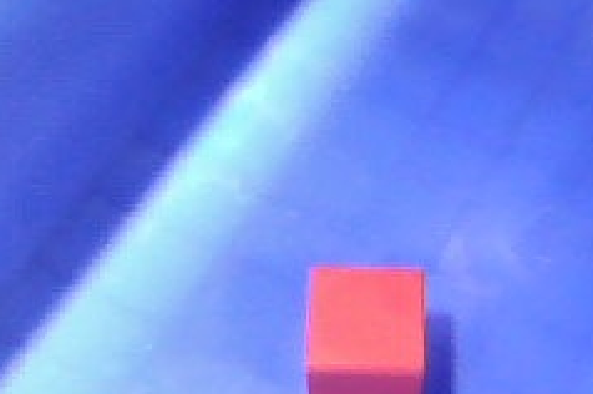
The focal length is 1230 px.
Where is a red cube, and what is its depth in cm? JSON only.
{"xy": [367, 310], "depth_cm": 37.5}
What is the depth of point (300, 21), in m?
0.499
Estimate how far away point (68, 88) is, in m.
0.414
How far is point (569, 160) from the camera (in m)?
0.460
